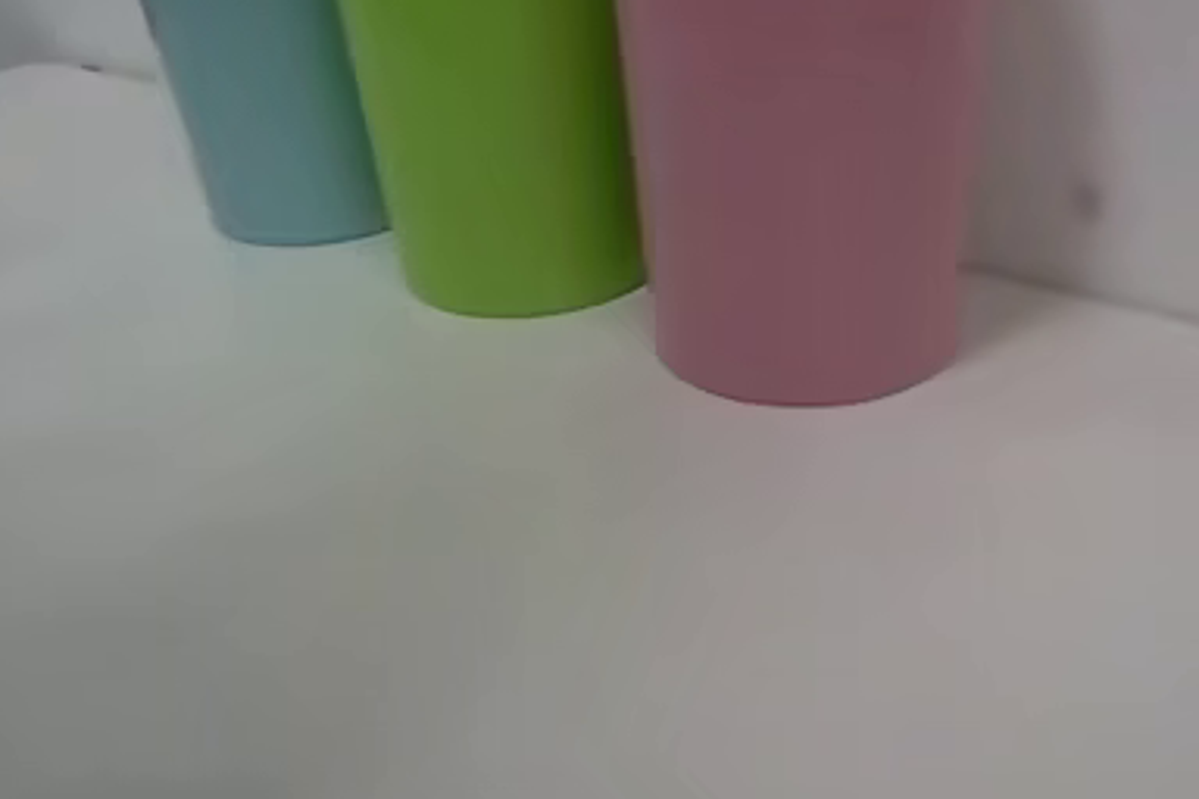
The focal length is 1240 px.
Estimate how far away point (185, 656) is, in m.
0.441
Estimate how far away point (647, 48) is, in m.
0.487
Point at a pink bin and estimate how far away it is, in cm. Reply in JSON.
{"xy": [800, 85], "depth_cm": 46.1}
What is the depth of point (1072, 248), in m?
0.612
